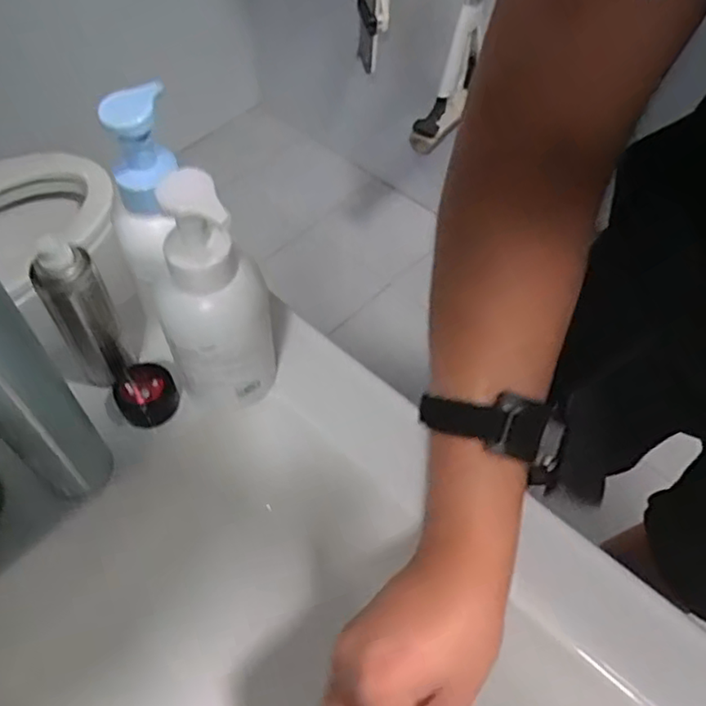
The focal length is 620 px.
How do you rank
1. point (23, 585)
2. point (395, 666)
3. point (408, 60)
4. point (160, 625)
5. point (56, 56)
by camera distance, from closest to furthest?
point (395, 666), point (23, 585), point (160, 625), point (56, 56), point (408, 60)

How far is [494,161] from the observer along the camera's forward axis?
353 millimetres

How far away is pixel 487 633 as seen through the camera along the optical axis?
1.111 ft

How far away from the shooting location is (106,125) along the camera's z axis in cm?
39.7

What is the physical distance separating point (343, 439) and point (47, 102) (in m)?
1.281

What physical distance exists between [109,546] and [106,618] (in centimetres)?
5.7

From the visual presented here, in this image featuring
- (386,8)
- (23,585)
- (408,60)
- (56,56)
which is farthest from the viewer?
(408,60)

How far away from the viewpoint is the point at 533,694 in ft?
1.606

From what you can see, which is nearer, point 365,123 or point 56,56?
point 56,56

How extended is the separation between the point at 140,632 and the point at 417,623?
9.99 inches

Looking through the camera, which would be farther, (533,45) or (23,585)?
(23,585)

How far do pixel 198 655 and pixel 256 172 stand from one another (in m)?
1.565

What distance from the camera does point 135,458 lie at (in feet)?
1.550

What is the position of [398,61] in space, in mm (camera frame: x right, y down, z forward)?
(109, -735, 1664)

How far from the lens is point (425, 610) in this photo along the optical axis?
1.102ft

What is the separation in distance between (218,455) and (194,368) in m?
0.093

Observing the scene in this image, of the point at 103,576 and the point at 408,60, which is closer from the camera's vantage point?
the point at 103,576

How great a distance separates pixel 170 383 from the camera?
0.483 meters

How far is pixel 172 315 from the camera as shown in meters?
0.406

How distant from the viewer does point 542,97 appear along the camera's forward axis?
0.338m

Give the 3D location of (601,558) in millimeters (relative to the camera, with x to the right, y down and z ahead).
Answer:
(176, 147, 443)

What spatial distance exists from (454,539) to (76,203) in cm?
121.5

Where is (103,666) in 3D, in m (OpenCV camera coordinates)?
(-0.192, 0.241, 0.445)
